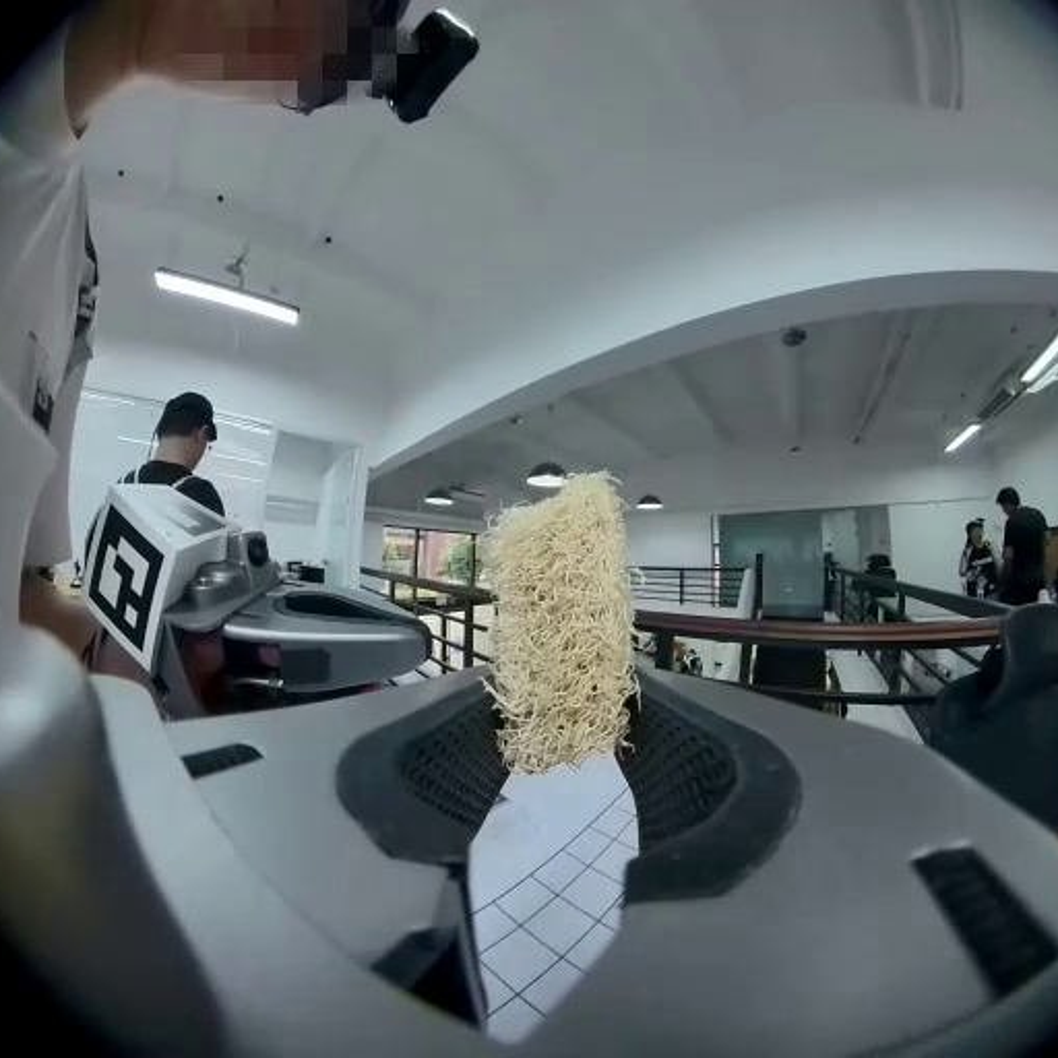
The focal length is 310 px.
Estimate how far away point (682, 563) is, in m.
5.851
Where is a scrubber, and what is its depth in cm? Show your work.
Position in the image: (561, 620)
Edge pixels: (493, 627), (633, 619)
Size in pixels = √((633 − 493)² + (627 − 619)²) = 140 px
Physical size ≈ 4.0 cm
Depth = focal length × physical size / size in pixels = 310 × 4.0 / 140 = 8.9 cm
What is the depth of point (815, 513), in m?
4.669
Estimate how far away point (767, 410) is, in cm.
379.4
